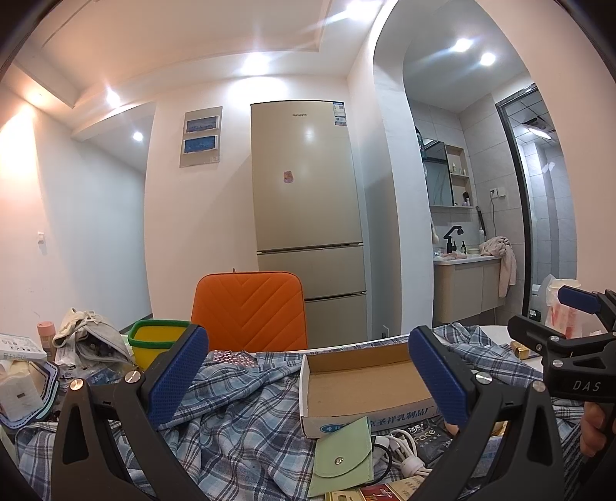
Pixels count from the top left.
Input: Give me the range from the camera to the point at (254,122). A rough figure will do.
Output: Approximately 1.1 metres
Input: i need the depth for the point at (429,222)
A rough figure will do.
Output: Approximately 1.3 metres
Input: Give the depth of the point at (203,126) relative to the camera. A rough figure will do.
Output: Approximately 1.5 metres
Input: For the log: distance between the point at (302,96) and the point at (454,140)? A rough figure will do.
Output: Approximately 1.5 metres
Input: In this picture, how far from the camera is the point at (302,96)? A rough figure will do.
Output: Approximately 1.6 metres
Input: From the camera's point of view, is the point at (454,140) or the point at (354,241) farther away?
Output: The point at (454,140)
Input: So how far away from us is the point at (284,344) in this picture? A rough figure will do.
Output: Approximately 0.6 metres
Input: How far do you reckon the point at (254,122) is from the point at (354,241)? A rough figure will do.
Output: Approximately 0.8 metres
